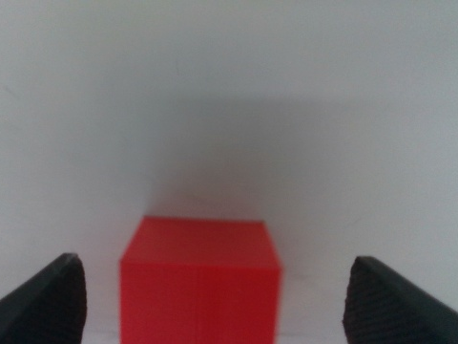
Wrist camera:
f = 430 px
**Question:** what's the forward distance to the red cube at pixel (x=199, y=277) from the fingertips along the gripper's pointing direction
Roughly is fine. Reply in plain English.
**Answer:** Along where the gripper points, the separation between its tips and the red cube at pixel (x=199, y=277) is 2 cm.

